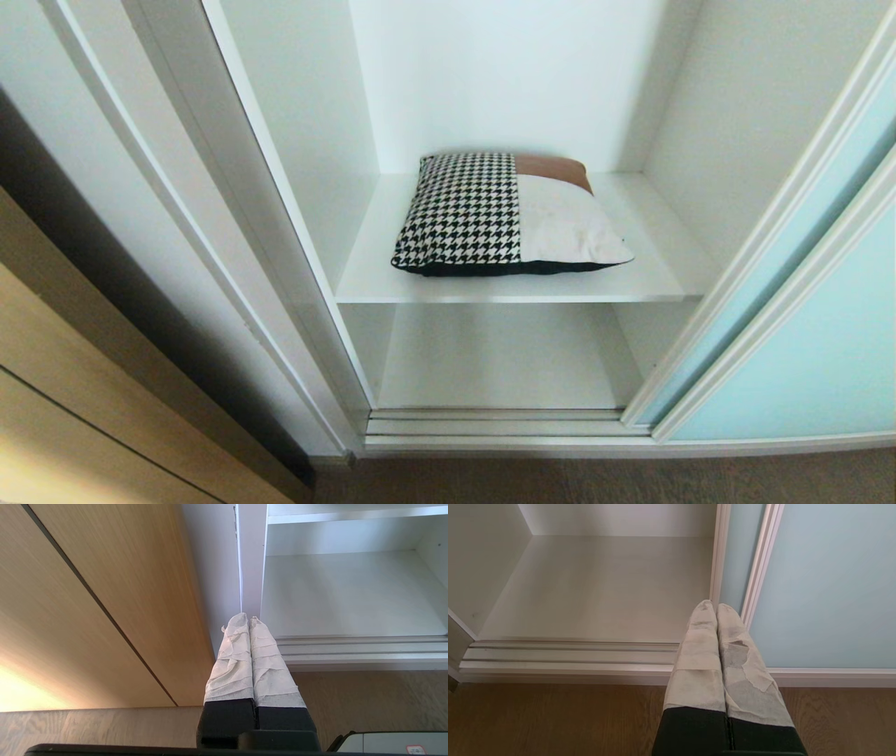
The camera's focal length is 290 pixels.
Query: How much depth separates the spot at (609, 706) from the shelf seen at (600, 586)?
Result: 0.14 m
Query: Tell me the distance from the viewpoint to the spot at (818, 717).
Result: 0.79 m
Query: Find the distance between the spot at (863, 611) and the shelf seen at (600, 586).
Result: 0.72 m
